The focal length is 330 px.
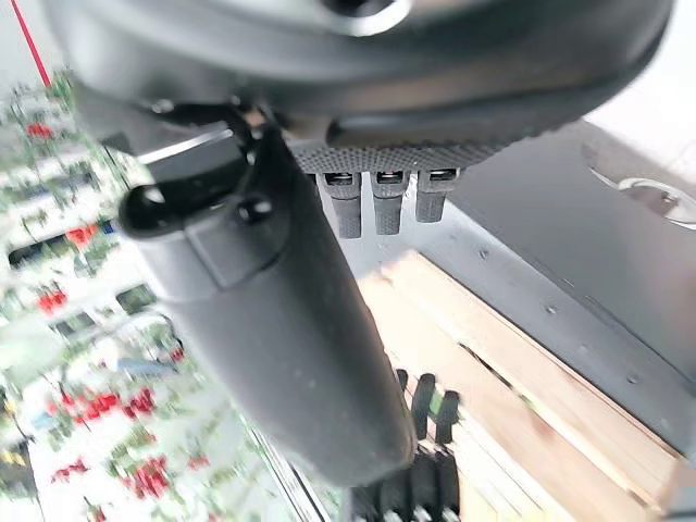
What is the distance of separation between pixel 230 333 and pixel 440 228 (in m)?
0.340

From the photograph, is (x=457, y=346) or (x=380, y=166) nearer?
(x=380, y=166)

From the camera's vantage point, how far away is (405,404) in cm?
9.8

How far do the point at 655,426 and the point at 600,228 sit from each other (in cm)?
22.1

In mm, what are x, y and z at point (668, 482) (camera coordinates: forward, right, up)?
(266, 274, -180)

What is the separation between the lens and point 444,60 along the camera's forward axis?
0.043m

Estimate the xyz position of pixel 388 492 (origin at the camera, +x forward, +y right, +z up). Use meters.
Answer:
(0.202, 0.027, -0.138)

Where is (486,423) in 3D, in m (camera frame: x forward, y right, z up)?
(0.302, 0.131, -0.143)

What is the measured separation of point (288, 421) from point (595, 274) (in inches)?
15.04

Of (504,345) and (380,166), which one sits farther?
(504,345)

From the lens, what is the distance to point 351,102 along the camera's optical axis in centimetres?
4.9

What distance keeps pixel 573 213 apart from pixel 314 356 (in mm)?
451

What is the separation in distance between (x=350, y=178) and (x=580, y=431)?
324mm

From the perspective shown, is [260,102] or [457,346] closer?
[260,102]

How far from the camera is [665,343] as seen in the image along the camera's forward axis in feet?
0.961

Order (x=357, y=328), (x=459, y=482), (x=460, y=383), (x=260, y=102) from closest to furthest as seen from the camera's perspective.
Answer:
(x=260, y=102)
(x=357, y=328)
(x=459, y=482)
(x=460, y=383)

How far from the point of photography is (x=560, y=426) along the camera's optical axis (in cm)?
29.8

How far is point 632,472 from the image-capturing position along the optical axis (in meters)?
0.272

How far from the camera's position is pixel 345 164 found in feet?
0.295

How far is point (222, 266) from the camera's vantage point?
53 millimetres

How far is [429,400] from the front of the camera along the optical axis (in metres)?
0.240

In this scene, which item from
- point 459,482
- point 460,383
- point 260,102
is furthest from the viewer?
point 460,383
